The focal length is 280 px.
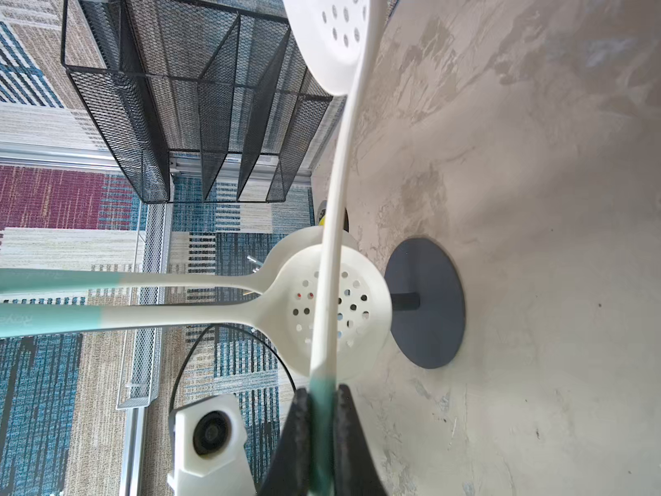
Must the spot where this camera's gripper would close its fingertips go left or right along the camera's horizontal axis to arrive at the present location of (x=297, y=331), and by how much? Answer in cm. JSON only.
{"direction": "left", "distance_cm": 2.6}

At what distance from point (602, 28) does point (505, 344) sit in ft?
0.696

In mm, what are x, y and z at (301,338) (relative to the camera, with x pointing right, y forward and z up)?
(-25, 238, -72)

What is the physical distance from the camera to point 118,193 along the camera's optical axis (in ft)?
2.100

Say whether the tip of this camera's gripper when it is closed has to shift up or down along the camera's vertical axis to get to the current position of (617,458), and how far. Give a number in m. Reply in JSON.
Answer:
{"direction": "down", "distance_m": 0.067}

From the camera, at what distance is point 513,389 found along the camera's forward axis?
23.3cm

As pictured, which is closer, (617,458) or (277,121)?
(617,458)

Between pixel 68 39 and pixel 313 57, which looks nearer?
pixel 313 57

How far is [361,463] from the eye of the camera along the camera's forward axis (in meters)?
0.065

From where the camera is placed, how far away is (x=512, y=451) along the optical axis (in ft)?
0.772

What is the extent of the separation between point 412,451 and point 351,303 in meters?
0.242

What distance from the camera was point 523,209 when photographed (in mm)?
224

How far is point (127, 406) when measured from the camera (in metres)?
0.478

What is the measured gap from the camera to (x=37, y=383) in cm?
50.7

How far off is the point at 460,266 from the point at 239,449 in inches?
9.33

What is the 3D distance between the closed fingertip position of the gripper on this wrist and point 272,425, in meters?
0.650

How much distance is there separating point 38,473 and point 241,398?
35.9 centimetres

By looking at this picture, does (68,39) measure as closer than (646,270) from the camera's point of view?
No

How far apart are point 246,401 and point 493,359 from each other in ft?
1.838

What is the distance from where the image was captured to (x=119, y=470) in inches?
20.57

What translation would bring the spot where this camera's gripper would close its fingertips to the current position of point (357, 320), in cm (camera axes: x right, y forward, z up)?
(2.6, 13.7, -0.6)

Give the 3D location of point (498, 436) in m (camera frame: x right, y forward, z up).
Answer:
(0.143, 0.246, -0.150)

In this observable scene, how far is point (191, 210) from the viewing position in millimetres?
690

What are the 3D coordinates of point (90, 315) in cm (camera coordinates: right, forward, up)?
(-16.1, 18.0, -4.2)

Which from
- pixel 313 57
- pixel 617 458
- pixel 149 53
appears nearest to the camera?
pixel 313 57

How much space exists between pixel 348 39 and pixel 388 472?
0.481 metres

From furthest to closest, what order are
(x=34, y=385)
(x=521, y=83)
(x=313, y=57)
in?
(x=34, y=385), (x=521, y=83), (x=313, y=57)
